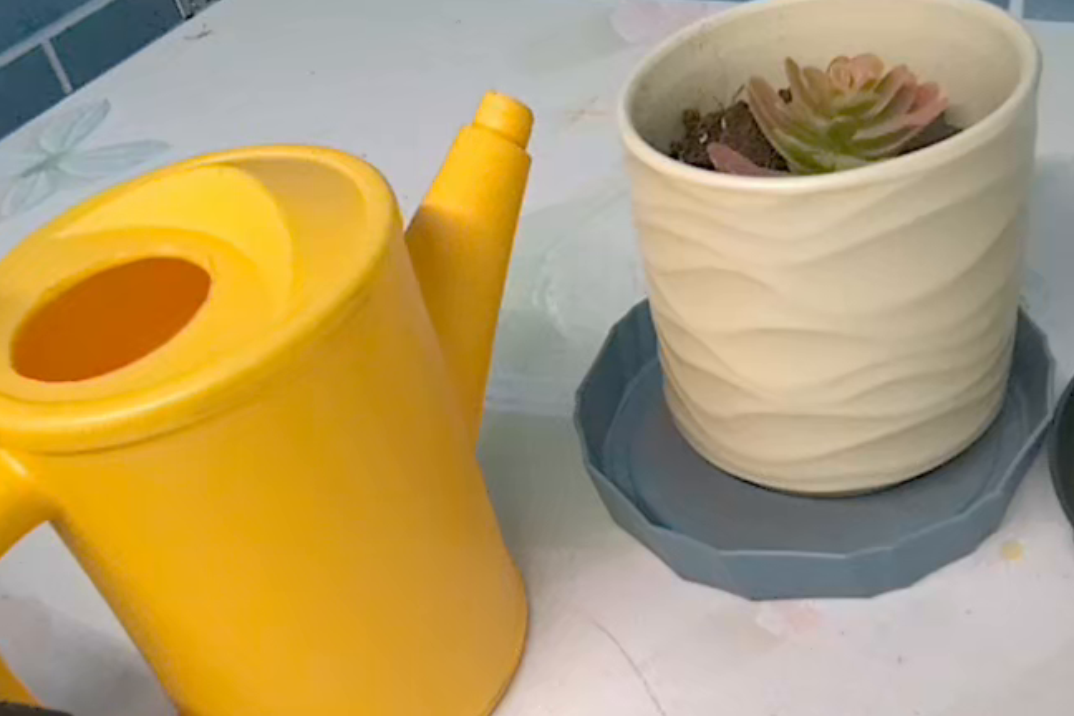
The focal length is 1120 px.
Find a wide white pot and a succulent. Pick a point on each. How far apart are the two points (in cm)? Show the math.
Wide white pot: at (837, 290), depth ≈ 27.0 cm
Succulent: at (849, 111), depth ≈ 28.7 cm
Difference in the image plane ≈ 4.7 cm
Depth difference = 28.7 - 27.0 = 1.7 cm
Total distance = √(difference in the image plane² + depth difference²) = √(4.7² + 1.7²) = 5.0 cm
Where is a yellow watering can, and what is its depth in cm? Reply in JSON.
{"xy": [219, 360], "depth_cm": 20.1}
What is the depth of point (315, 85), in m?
0.624
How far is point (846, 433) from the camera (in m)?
0.300
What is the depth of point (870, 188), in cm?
25.2
